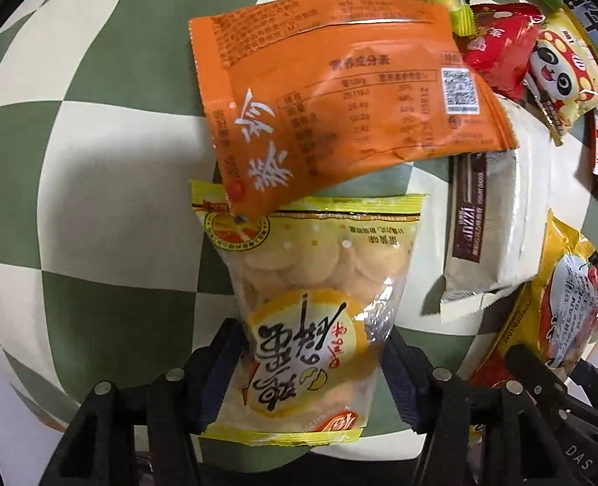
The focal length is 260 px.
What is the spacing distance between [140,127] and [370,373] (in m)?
0.144

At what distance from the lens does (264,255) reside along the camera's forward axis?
0.312ft

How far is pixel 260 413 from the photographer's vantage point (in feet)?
0.324

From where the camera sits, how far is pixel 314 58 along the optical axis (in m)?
0.077

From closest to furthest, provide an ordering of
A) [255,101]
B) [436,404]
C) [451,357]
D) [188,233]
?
[436,404] → [255,101] → [188,233] → [451,357]

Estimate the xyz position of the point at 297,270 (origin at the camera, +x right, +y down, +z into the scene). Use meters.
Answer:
(-0.001, 0.010, 0.094)

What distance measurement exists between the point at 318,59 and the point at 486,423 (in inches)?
5.25

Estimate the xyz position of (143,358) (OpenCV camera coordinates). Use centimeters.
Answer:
(-8.3, 6.0, 11.2)

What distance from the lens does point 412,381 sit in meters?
0.070

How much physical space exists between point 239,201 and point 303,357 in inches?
2.47

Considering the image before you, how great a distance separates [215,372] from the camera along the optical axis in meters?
0.077

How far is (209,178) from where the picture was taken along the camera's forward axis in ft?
0.330

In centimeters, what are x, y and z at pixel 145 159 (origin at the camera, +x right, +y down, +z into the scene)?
(-6.4, -3.5, 9.3)

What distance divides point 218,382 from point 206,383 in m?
0.010

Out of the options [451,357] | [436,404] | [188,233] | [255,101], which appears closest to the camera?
[436,404]

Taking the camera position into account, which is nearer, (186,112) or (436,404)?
(436,404)

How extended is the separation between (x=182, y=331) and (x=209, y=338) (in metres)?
0.014

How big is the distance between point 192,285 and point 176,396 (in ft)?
0.183

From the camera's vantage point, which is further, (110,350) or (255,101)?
(110,350)

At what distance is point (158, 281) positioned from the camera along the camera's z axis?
105 millimetres

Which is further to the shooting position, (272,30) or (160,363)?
(160,363)

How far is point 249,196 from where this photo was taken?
3.55 inches

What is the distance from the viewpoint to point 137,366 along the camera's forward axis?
4.42 inches
